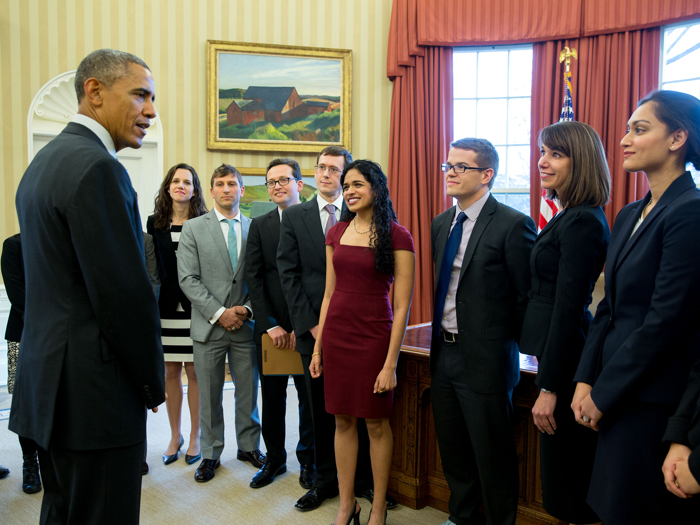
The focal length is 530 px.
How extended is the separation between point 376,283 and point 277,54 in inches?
166

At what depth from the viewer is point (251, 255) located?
10.1 feet

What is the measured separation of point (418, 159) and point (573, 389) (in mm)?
4239

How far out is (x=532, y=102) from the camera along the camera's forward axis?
552 cm

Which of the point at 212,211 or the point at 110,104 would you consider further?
the point at 212,211

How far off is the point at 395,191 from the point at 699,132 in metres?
4.40

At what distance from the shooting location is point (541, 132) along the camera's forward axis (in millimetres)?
2075

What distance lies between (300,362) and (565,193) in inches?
64.9

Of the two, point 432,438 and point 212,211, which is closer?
point 432,438

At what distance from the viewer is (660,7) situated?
4.91m

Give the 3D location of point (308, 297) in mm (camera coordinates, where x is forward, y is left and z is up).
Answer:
(2813, 219, -185)

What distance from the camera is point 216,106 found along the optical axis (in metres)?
5.63

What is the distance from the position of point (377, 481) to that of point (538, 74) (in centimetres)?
461

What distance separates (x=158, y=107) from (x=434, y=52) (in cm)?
298

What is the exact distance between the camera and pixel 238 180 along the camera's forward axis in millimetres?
3339

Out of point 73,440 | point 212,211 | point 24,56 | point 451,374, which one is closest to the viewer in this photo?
point 73,440

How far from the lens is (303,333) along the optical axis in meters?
2.77

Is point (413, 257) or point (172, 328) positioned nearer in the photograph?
point (413, 257)

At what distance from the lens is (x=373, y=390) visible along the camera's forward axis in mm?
2338

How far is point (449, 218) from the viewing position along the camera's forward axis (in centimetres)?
241

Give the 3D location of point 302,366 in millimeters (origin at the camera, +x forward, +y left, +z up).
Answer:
(2935, 262, -574)

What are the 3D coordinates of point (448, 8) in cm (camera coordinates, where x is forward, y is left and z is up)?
(565, -104, 268)

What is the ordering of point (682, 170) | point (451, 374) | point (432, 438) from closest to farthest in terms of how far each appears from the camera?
point (682, 170)
point (451, 374)
point (432, 438)
